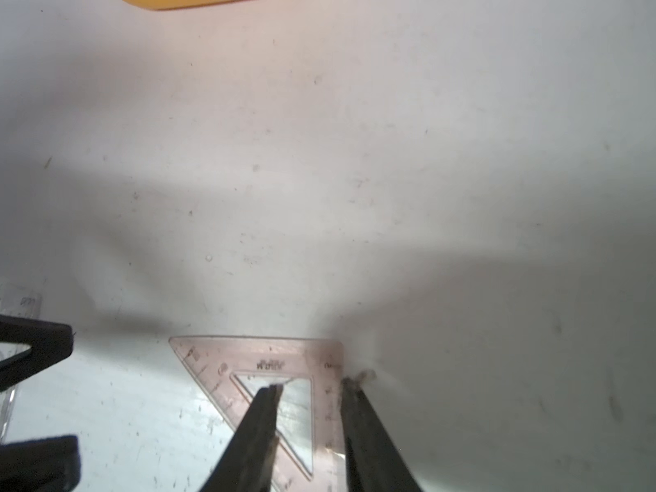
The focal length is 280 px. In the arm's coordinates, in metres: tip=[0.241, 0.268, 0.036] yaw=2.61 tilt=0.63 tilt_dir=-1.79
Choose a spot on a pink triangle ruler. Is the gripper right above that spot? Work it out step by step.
Pink triangle ruler: pixel (265, 355)
Where the gripper would land: (320, 375)
Gap right in the image ~ -0.025 m
Gap up in the image ~ 0.007 m
Image right, in the arm's axes = (cos(yaw), sin(yaw)) = (cos(2.61), sin(2.61)) = (-0.862, 0.507)
Image up, in the arm's axes = (-sin(yaw), cos(yaw)) = (-0.507, -0.862)
Move = gap right * image right + gap up * image up = -0.025 * (-0.862, 0.507) + 0.007 * (-0.507, -0.862) = (0.018, -0.019) m
Target = tip + move = (0.241, 0.268) + (0.018, -0.019) = (0.259, 0.249) m
Distance to move = sqrt(0.018**2 + (-0.019)**2) = 0.026 m
Lined up (within 0.02 m)? 0.026 >= 0.02, so no
